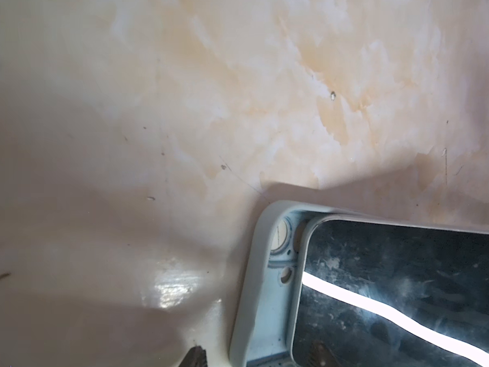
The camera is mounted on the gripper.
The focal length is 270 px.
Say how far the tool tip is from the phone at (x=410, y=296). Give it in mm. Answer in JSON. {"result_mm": 83}
